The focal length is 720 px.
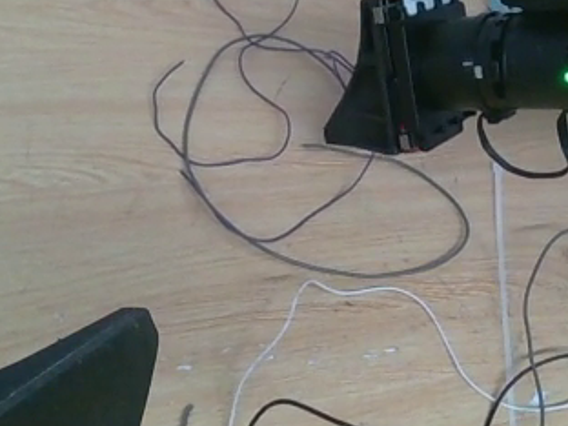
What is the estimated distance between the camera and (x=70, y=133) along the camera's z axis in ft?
1.664

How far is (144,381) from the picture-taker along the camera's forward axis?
0.476ft

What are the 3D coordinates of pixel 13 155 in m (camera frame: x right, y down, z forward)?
(-0.175, -0.037, 0.489)

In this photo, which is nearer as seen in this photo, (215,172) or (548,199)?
(215,172)

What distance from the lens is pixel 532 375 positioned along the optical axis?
1.526 ft

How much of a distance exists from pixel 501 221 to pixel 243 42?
25.3 centimetres

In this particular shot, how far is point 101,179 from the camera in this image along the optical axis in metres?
0.490

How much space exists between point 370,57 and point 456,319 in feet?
0.606

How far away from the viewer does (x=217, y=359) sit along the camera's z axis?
431mm

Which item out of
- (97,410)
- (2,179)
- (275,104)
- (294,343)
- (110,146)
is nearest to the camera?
(97,410)

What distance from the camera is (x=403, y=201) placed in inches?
20.93

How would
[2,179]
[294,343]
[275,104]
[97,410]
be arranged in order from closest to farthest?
[97,410] → [294,343] → [2,179] → [275,104]

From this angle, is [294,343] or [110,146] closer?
[294,343]

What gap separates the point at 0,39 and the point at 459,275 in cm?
37.3

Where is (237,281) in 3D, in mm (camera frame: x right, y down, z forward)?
(-29, 44, 466)

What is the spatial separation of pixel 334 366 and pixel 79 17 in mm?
336

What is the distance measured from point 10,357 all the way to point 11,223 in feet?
0.296

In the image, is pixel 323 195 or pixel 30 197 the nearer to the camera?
pixel 30 197

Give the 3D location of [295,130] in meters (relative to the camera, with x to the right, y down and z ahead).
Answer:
(0.010, -0.063, 0.550)

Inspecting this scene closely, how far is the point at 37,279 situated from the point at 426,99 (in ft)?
0.844

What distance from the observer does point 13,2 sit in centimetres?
56.8

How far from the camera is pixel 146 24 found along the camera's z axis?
1.914ft

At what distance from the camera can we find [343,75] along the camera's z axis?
59.6 cm
